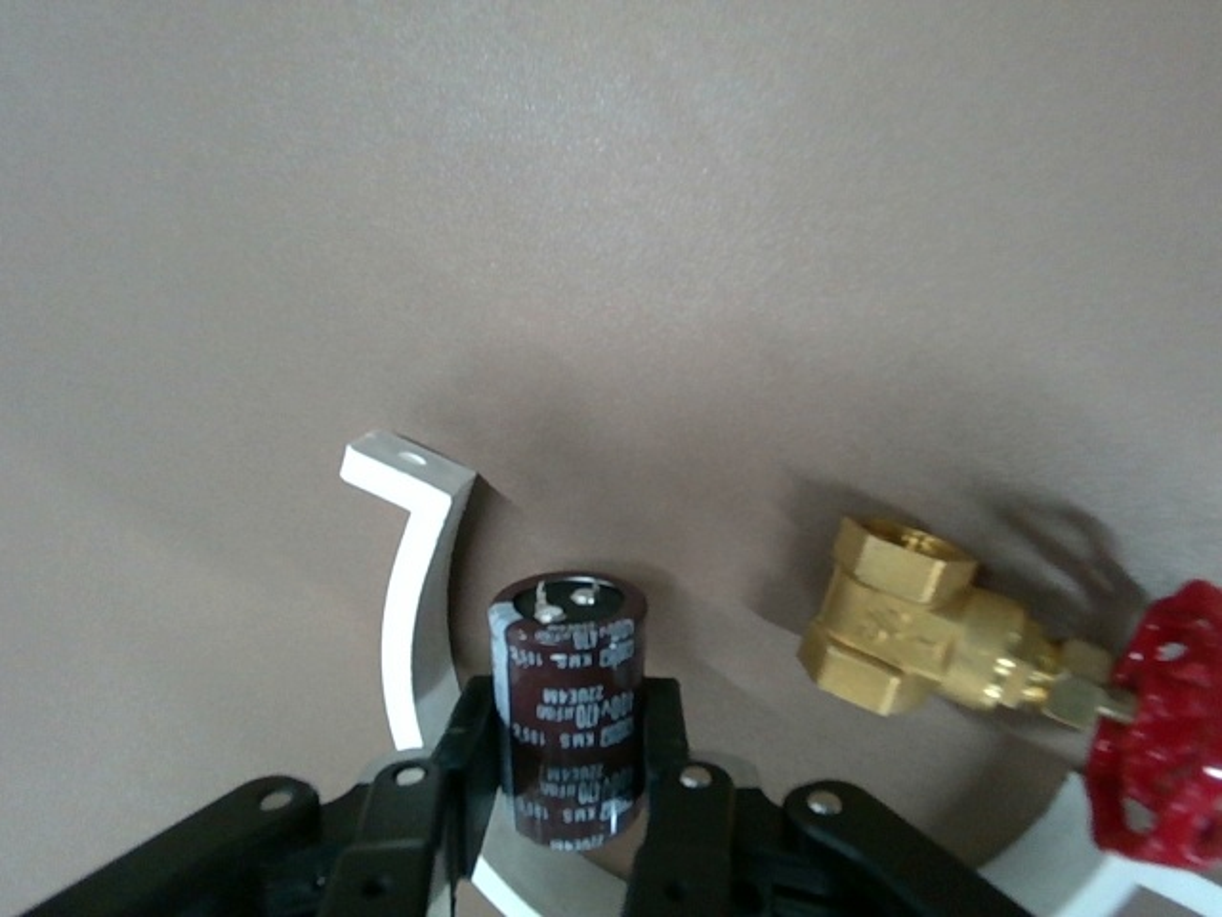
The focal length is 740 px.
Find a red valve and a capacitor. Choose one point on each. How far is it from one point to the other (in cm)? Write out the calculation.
Red valve: pixel (1156, 765), depth: about 12.0 cm
Capacitor: pixel (566, 629), depth: about 13.2 cm
Offset in the image plane: about 10.0 cm
Depth offset = 13.2 - 12.0 = 1.2 cm
Straight-line distance = sqrt(offset in the image plane^2 + depth offset^2) = sqrt(10.0^2 + 1.2^2) = 10.1 cm
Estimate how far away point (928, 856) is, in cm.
9.7
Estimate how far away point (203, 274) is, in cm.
18.0
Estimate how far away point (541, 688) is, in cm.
13.3
